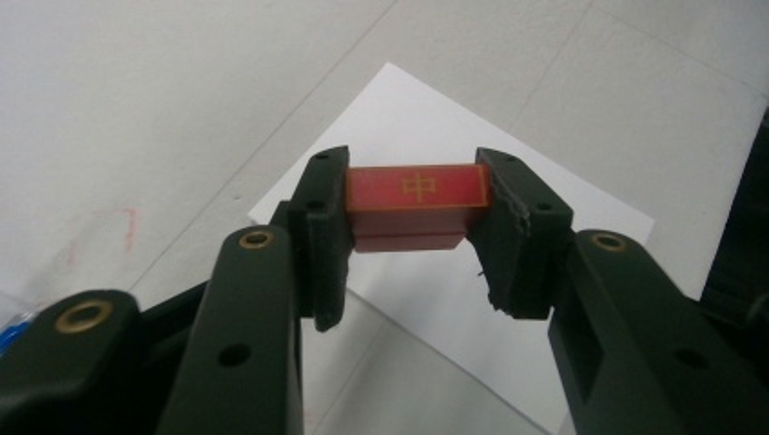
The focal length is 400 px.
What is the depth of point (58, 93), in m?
0.187
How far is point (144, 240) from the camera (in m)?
0.164
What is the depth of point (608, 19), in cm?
22.4
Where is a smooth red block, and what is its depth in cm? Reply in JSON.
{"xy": [414, 203], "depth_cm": 8.0}
